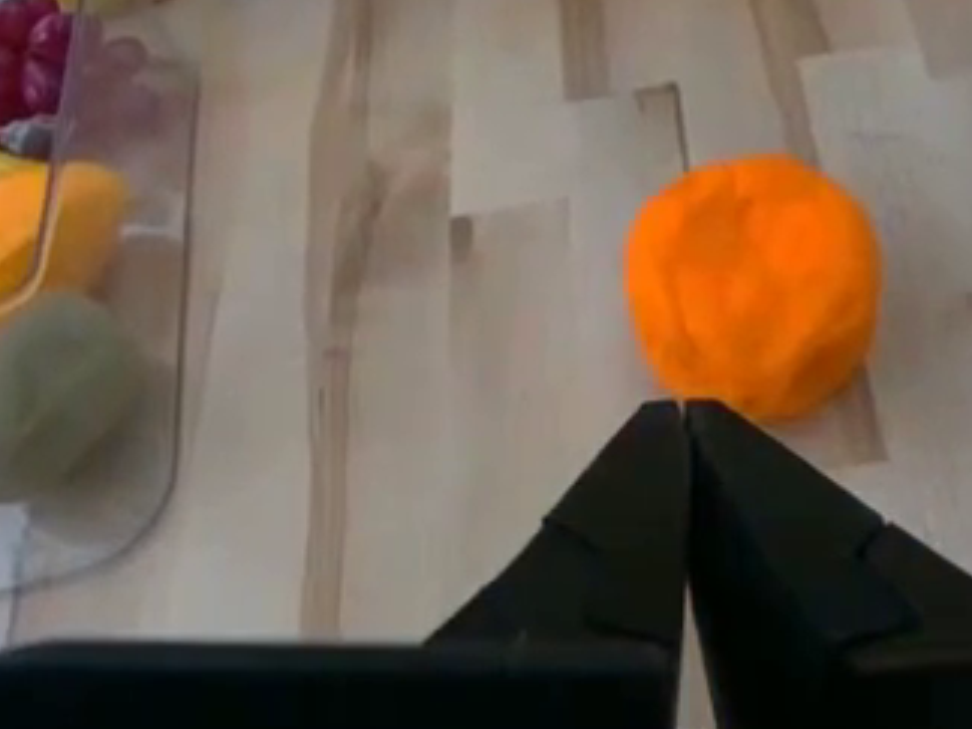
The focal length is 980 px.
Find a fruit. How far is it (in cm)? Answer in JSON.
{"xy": [747, 281], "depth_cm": 25.2}
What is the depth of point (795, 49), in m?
0.361
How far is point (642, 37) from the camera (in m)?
0.380
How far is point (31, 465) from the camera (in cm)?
30.0
